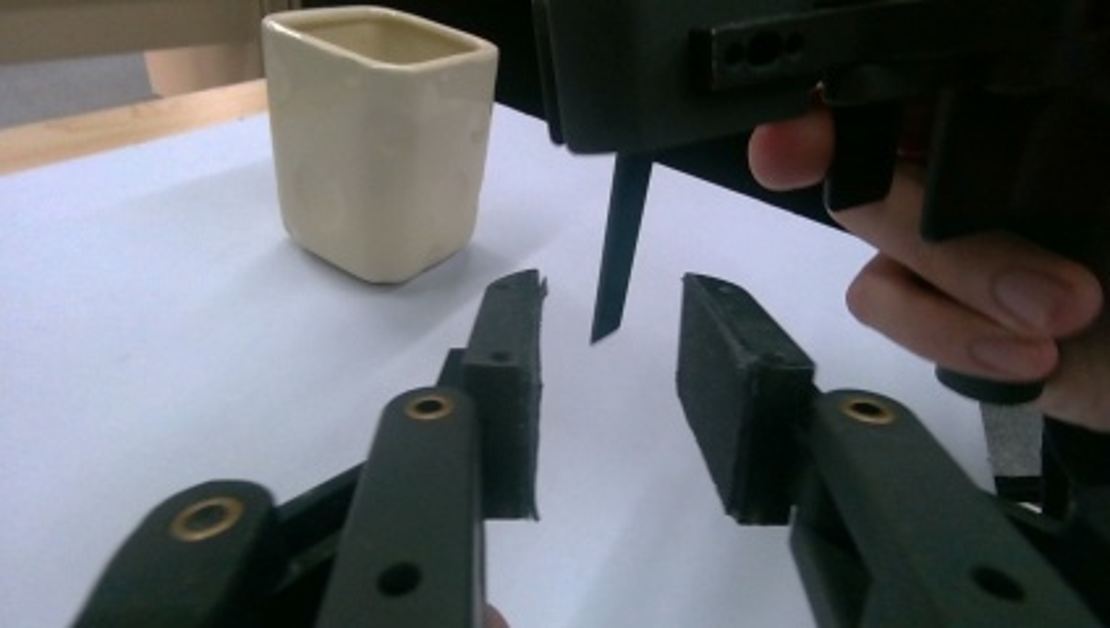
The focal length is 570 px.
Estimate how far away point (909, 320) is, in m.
0.14
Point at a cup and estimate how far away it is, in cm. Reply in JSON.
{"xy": [380, 77], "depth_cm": 21.6}
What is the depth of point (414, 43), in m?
0.28
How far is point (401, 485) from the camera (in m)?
0.06
